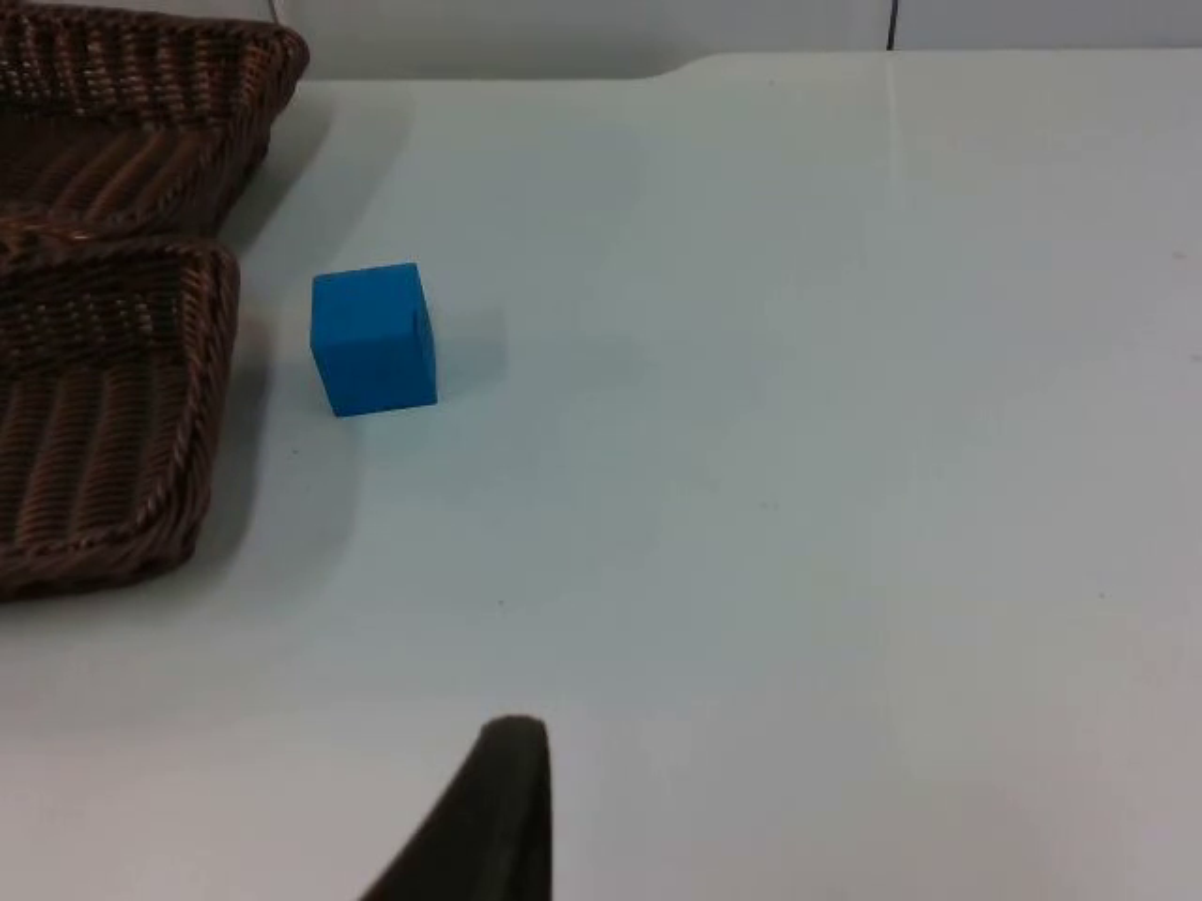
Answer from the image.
To grasp the blue cube, the gripper must open about six centimetres.
Judging by eye, the blue cube is fifty-two centimetres from the camera.
